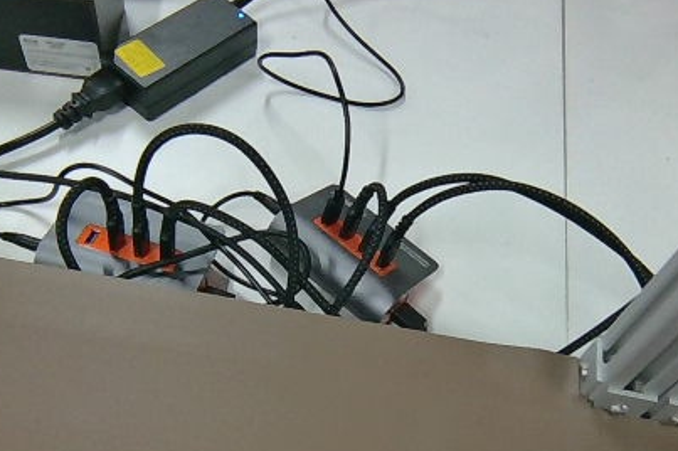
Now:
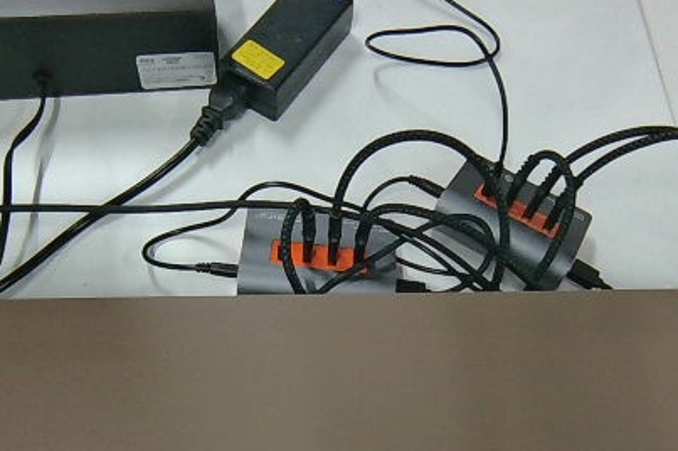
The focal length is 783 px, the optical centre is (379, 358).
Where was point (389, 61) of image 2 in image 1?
[284, 87]
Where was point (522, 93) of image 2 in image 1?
[415, 142]
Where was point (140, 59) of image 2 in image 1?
[23, 38]
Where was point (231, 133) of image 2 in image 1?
[101, 124]
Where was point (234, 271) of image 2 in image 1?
[35, 244]
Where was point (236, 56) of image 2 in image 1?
[118, 51]
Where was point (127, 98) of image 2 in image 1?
[10, 75]
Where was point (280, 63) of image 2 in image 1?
[160, 65]
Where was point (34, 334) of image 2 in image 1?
out of view
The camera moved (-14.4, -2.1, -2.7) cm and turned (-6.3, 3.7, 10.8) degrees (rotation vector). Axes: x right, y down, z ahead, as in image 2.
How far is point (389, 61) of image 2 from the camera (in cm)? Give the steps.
Same point in image 1: (284, 87)
Lens distortion: small
Without the rotation = (284, 87) rotated by (6.3, -3.7, -10.8) degrees = (166, 12)
Disparity in x = 166 − 389 = -223 px
Pixels from centre = 166 − 379 = -213 px
Depth = (focal length × move right − pixels from centre × move ahead) ÷ disparity = (783 × (-14.4) − (-213) × (-2.7)) ÷ (-223) = (-11275.2 − 575.1) ÷ (-223) = -11850.3 ÷ (-223) = 53.1 cm
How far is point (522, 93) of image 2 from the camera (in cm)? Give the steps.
Same point in image 1: (415, 142)
Lens distortion: small
Without the rotation = (415, 142) rotated by (6.3, -3.7, -10.8) degrees = (314, 48)
Disparity in x = 314 − 522 = -208 px
Pixels from centre = 314 − 379 = -65 px
Depth = (focal length × move right − pixels from centre × move ahead) ÷ disparity = (783 × (-14.4) − (-65) × (-2.7)) ÷ (-208) = (-11275.2 − 175.5) ÷ (-208) = -11450.7 ÷ (-208) = 55.1 cm
